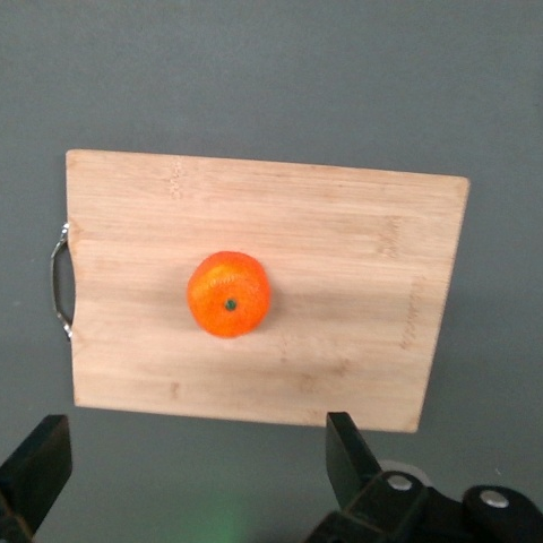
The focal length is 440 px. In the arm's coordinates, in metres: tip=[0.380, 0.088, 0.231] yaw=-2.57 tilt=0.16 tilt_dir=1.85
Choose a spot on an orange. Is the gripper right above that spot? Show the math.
Orange: pixel (227, 291)
Where the gripper would land: (224, 303)
Gap right in the picture ≈ 0.002 m
Gap up in the picture ≈ 0.009 m
Picture right, in the arm's axes = (cos(yaw), sin(yaw)) = (cos(-2.57), sin(-2.57)) = (-0.841, -0.541)
Picture up, in the arm's axes = (-sin(yaw), cos(yaw)) = (0.541, -0.841)
Move = gap right × picture right + gap up × picture up = 0.002 × (-0.841, -0.541) + 0.009 × (0.541, -0.841) = (0.003, -0.009) m
Goal = tip + move = (0.380, 0.088) + (0.003, -0.009) = (0.383, 0.079) m
Distance to move = √(0.003² + (-0.009)²) = 0.009 m
Lined up (within 0.02 m)? 0.009 < 0.02, so yes
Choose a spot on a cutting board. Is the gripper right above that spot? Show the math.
Cutting board: pixel (353, 243)
Where the gripper would land: (224, 303)
Gap right in the picture ≈ 0.107 m
Gap up in the picture ≈ 0.036 m
Picture right, in the arm's axes = (cos(yaw), sin(yaw)) = (cos(-2.57), sin(-2.57)) = (-0.841, -0.541)
Picture up, in the arm's axes = (-sin(yaw), cos(yaw)) = (0.541, -0.841)
Move = gap right × picture right + gap up × picture up = 0.107 × (-0.841, -0.541) + 0.036 × (0.541, -0.841) = (-0.071, -0.088) m
Goal = tip + move = (0.380, 0.088) + (-0.071, -0.088) = (0.309, 0.000) m
Distance to move = √((-0.071)² + (-0.088)²) = 0.113 m
Lined up (within 0.02 m)? 0.113 ≥ 0.02, so no
